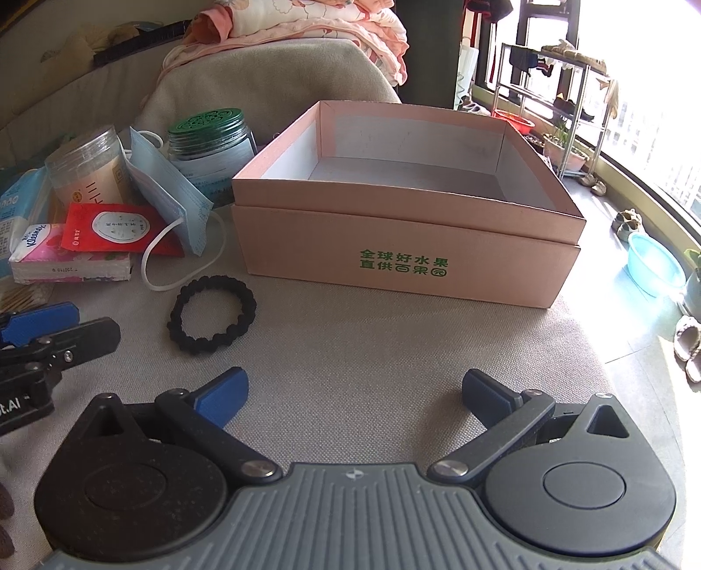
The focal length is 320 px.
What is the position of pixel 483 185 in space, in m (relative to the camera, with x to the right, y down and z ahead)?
(0.130, -0.109, 0.295)

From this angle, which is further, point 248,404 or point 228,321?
point 228,321

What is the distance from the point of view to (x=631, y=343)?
79.8 centimetres

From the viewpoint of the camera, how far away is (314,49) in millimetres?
293

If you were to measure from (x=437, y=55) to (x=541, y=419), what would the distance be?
1.00 metres

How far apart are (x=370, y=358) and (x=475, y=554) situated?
128mm

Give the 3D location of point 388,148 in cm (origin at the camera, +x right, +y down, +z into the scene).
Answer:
(3.6, -15.1, 31.4)

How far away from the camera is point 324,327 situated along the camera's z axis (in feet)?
0.58

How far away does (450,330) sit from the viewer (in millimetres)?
174

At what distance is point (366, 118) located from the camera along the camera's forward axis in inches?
11.64

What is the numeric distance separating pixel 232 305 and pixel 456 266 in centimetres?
13.2

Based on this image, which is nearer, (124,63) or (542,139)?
(124,63)

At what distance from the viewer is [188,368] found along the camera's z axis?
0.16m

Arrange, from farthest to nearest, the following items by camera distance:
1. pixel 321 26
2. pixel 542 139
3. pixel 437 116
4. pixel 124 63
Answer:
1. pixel 542 139
2. pixel 124 63
3. pixel 321 26
4. pixel 437 116

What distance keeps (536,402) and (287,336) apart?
5.03 inches

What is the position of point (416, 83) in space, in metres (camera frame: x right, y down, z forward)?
(0.181, -0.606, 0.786)

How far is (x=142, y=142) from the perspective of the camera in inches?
8.87

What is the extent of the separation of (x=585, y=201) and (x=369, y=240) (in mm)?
1903

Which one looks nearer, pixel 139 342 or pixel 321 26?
pixel 139 342

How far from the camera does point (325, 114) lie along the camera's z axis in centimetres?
29.6

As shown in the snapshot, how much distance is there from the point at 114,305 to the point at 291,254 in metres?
0.14

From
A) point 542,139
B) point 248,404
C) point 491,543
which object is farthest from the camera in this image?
point 542,139

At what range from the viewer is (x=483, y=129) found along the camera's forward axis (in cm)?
28.1
